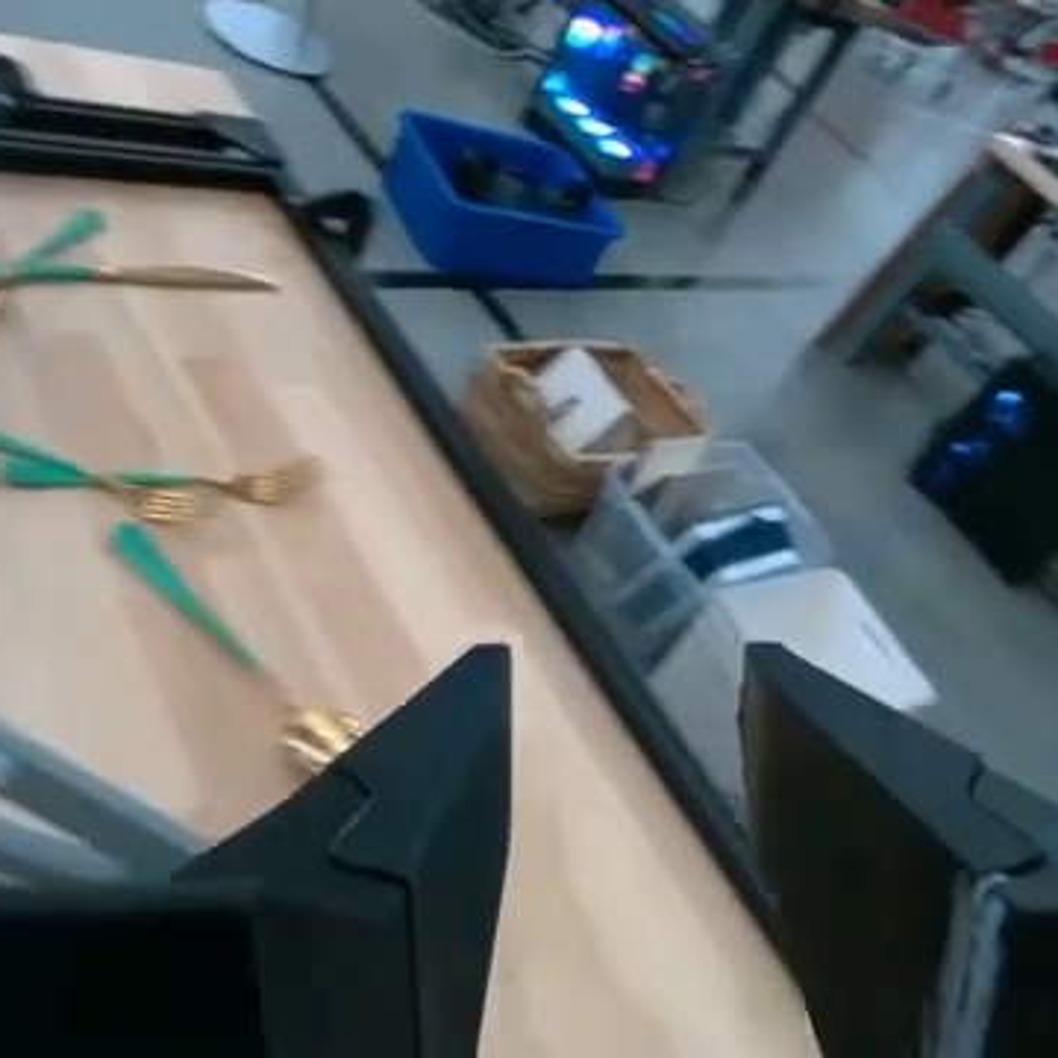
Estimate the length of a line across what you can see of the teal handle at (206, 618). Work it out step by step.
Actual span: about 10.6 cm
Edge pixels: (117, 529), (256, 668)
Span in the image = sqrt((256 - 117)^2 + (668 - 529)^2) = 197 px
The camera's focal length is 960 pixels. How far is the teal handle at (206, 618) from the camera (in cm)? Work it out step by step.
Depth = focal length * actual span / span in the image = 960 * 10.6 / 197 = 51.7 cm
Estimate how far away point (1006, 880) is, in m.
0.06
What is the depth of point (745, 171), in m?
3.84
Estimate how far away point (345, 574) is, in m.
0.56
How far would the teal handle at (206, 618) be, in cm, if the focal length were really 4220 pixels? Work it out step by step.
Depth = focal length * actual span / span in the image = 4220 * 10.6 / 197 = 227.1 cm
